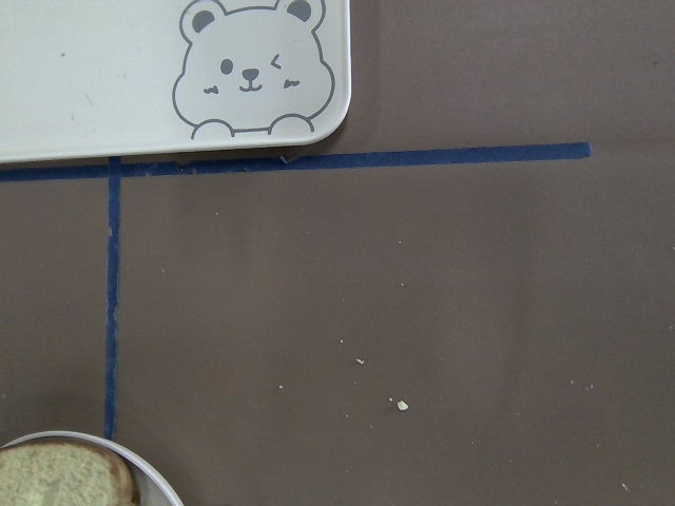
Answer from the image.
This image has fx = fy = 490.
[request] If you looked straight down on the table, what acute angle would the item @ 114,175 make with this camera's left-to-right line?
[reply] 90°
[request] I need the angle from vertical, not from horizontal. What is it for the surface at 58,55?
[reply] 89°
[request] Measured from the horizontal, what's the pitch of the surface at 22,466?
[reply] 14°
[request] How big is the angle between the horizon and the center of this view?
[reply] 80°
